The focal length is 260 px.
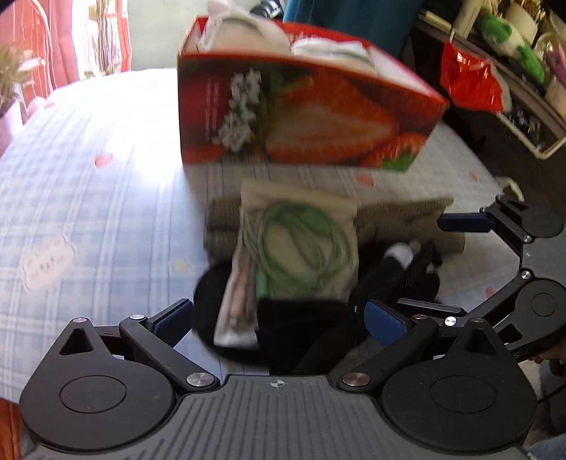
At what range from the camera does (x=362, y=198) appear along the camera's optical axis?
294 mm

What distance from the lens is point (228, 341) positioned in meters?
0.169

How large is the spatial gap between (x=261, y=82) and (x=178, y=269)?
0.577 feet

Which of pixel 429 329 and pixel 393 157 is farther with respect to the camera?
pixel 393 157

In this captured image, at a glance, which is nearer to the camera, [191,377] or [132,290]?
[191,377]

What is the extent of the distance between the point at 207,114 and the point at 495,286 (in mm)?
399

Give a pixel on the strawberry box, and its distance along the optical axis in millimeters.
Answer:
[304, 117], 244 millimeters

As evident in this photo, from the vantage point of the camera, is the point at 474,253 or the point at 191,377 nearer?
the point at 191,377

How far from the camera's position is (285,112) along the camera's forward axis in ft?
0.778

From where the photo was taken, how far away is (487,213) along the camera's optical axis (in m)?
0.184

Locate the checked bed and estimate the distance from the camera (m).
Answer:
(106, 212), 0.217 m

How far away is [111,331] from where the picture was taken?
8.2cm

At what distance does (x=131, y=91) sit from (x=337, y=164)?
37.0 cm

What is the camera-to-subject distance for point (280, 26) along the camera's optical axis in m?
0.322

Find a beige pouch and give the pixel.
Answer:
[300,244]

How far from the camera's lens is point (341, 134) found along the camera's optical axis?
0.270 meters

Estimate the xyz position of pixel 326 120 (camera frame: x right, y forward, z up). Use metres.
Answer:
(0.050, 0.252, 0.122)

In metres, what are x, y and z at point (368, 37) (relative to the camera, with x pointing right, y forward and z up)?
(0.205, 0.448, 0.458)

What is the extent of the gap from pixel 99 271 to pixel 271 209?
154 millimetres

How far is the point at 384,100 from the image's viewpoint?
23.7 centimetres
